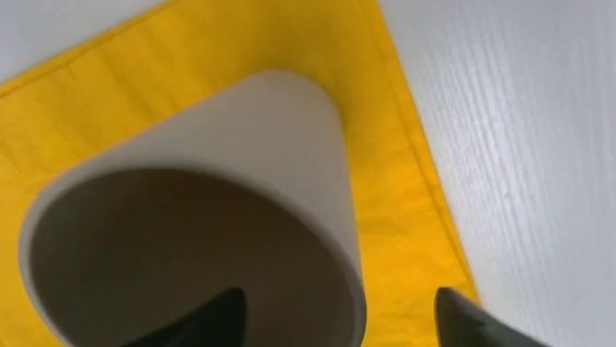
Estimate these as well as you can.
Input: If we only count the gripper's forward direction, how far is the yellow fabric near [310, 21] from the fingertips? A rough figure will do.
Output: 0.12 metres
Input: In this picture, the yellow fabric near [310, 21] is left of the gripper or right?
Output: left
